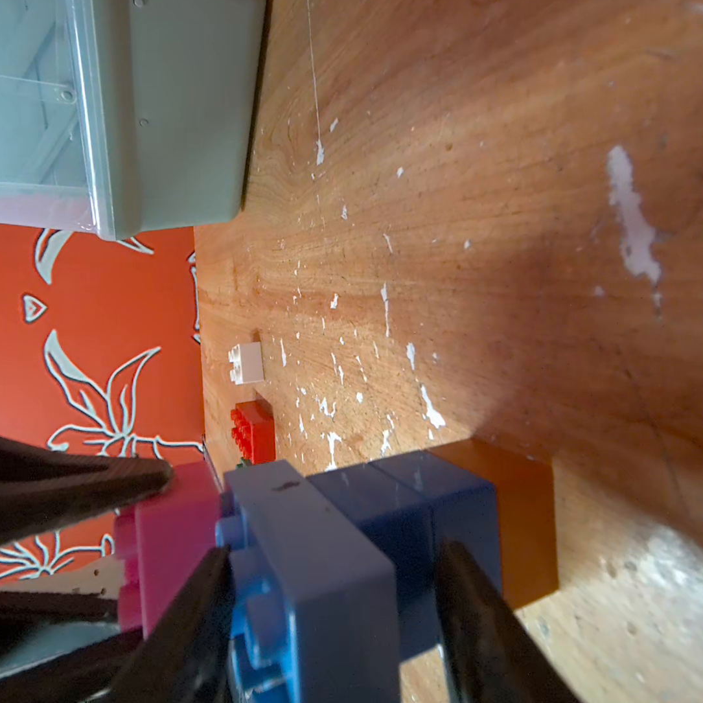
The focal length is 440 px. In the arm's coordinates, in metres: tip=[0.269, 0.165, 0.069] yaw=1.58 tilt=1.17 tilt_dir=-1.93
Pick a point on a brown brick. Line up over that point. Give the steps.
Brown brick: pixel (525, 519)
Going straight down, the gripper lands at: (469, 528)
Error right in the picture ≈ 0.005 m
Error up in the picture ≈ 0.001 m
Picture right, in the arm's axes = (cos(yaw), sin(yaw)) = (cos(1.58), sin(1.58)) = (-0.009, 1.000)
Picture up, in the arm's axes = (-sin(yaw), cos(yaw)) = (-1.000, -0.009)
Move = error right × picture right + error up × picture up = 0.005 × (-0.009, 1.000) + 0.001 × (-1.000, -0.009) = (-0.001, 0.005) m
New position = tip + move = (0.269, 0.165) + (-0.001, 0.005) = (0.268, 0.170) m
Distance to move = √((-0.001)² + 0.005²) = 0.005 m
Already lined up (within 0.02 m)? 0.005 < 0.02, so yes
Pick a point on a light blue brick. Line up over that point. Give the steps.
Light blue brick: pixel (313, 600)
Going straight down, the gripper lands at: (469, 528)
Error right in the picture ≈ 0.021 m (measured parallel to the ground, though from here the point appears left of the landing spot)
Error up in the picture ≈ 0.012 m (measured parallel to the ground, though from here the point appears below the landing spot)
Picture right, in the arm's axes = (cos(yaw), sin(yaw)) = (cos(1.58), sin(1.58)) = (-0.009, 1.000)
Picture up, in the arm's axes = (-sin(yaw), cos(yaw)) = (-1.000, -0.009)
Move = error right × picture right + error up × picture up = 0.021 × (-0.009, 1.000) + 0.012 × (-1.000, -0.009) = (-0.012, 0.021) m
New position = tip + move = (0.269, 0.165) + (-0.012, 0.021) = (0.257, 0.186) m
Distance to move = √((-0.012)² + 0.021²) = 0.024 m
Already lined up (within 0.02 m)? 0.024 ≥ 0.02, so no
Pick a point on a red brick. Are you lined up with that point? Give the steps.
Red brick: pixel (255, 429)
Going straight down, the gripper lands at: (469, 528)
Error right in the picture ≈ -0.259 m
Error up in the picture ≈ -0.067 m (measured parallel to the ground, though from here the point appears above the landing spot)
Picture right, in the arm's axes = (cos(yaw), sin(yaw)) = (cos(1.58), sin(1.58)) = (-0.009, 1.000)
Picture up, in the arm's axes = (-sin(yaw), cos(yaw)) = (-1.000, -0.009)
Move = error right × picture right + error up × picture up = -0.259 × (-0.009, 1.000) + (-0.067) × (-1.000, -0.009) = (0.069, -0.258) m
New position = tip + move = (0.269, 0.165) + (0.069, -0.258) = (0.338, -0.093) m
Distance to move = √(0.069² + (-0.258)²) = 0.267 m
Lined up (within 0.02 m)? 0.267 ≥ 0.02, so no
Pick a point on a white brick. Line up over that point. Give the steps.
White brick: pixel (245, 363)
Going straight down, the gripper lands at: (469, 528)
Error right in the picture ≈ -0.287 m
Error up in the picture ≈ -0.021 m (measured parallel to the ground, though from here the point appears above the landing spot)
Picture right, in the arm's axes = (cos(yaw), sin(yaw)) = (cos(1.58), sin(1.58)) = (-0.009, 1.000)
Picture up, in the arm's axes = (-sin(yaw), cos(yaw)) = (-1.000, -0.009)
Move = error right × picture right + error up × picture up = -0.287 × (-0.009, 1.000) + (-0.021) × (-1.000, -0.009) = (0.024, -0.287) m
New position = tip + move = (0.269, 0.165) + (0.024, -0.287) = (0.293, -0.122) m
Distance to move = √(0.024² + (-0.287)²) = 0.288 m
Already lined up (within 0.02 m)? 0.288 ≥ 0.02, so no
